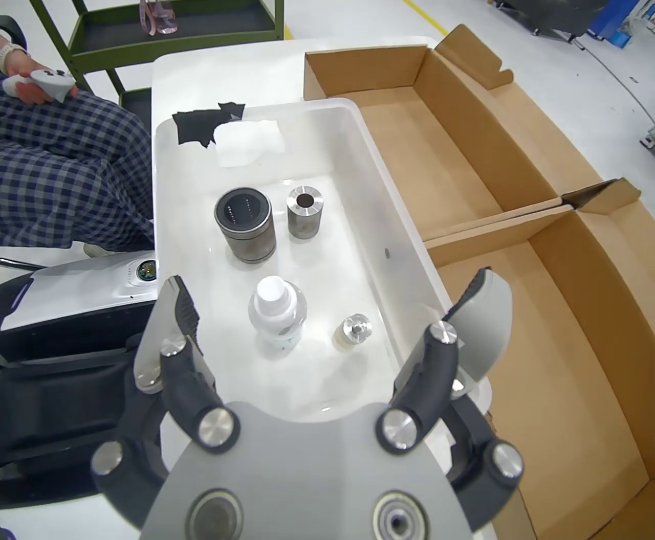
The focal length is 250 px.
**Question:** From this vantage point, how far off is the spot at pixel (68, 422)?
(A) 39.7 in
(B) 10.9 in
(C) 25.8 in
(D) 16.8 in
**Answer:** (D) 16.8 in

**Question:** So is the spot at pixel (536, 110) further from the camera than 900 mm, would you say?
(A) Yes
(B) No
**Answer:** (B) No

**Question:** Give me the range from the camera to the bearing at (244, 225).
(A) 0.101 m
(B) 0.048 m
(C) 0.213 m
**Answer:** (C) 0.213 m

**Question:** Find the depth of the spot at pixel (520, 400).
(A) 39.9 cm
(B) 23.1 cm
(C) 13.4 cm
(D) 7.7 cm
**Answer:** (B) 23.1 cm

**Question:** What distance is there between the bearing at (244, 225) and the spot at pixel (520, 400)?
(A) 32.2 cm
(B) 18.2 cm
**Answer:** (A) 32.2 cm

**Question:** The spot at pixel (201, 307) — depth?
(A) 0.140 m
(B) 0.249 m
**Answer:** (B) 0.249 m

